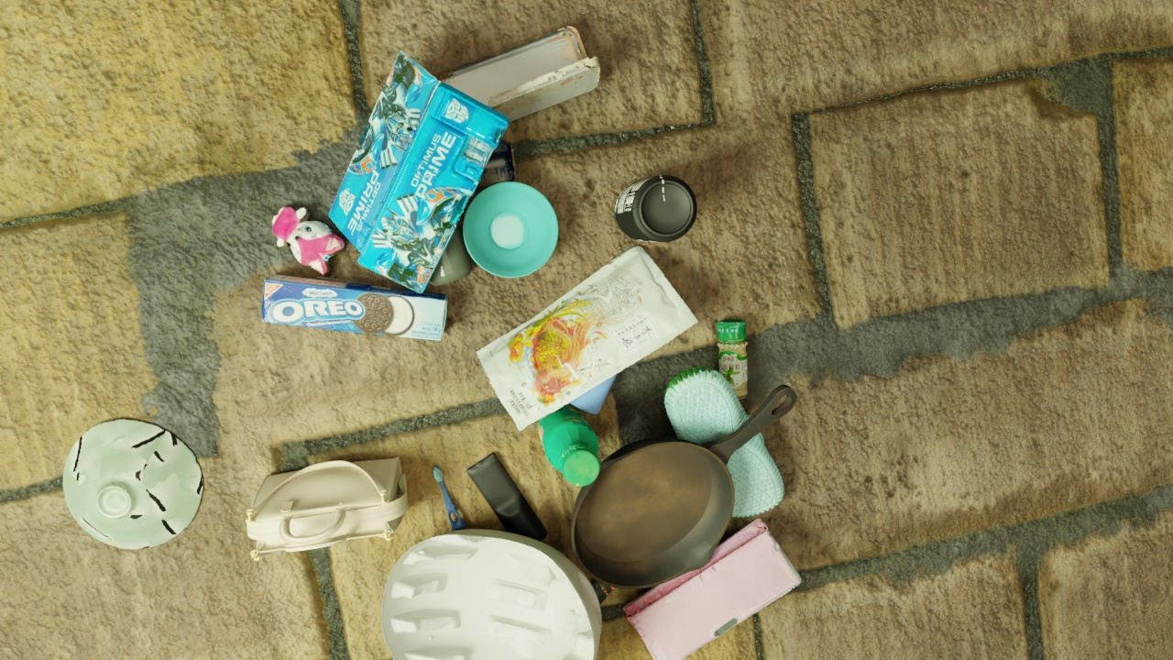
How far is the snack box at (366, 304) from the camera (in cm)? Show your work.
Edges: (262, 297), (445, 318)
Physical span ≈ 23.7 cm
Span in the image = √((445 - 262)² + (318 - 297)²) = 184 px
Focal length ≈ 840 px
Distance = focal length × physical span / span in the image = 840 × 23.7 / 184 = 108.2 cm
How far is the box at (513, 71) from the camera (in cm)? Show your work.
Edges: (443, 82), (576, 29)
Physical span ≈ 18.2 cm
Span in the image = √((576 - 443)² + (82 - 29)²) = 143 px
Distance = focal length × physical span / span in the image = 840 × 18.2 / 143 = 106.9 cm
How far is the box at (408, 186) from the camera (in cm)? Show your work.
Edges: (452, 86), (362, 266)
Physical span ≈ 24.0 cm
Span in the image = √((452 - 362)² + (266 - 86)²) = 201 px
Distance = focal length × physical span / span in the image = 840 × 24.0 / 201 = 100.3 cm
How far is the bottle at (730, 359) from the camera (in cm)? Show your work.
Edges: (735, 319), (739, 399)
Physical span ≈ 11.1 cm
Span in the image = √((739 - 735)² + (399 - 319)²) = 80 px
Distance = focal length × physical span / span in the image = 840 × 11.1 / 80 = 116.5 cm
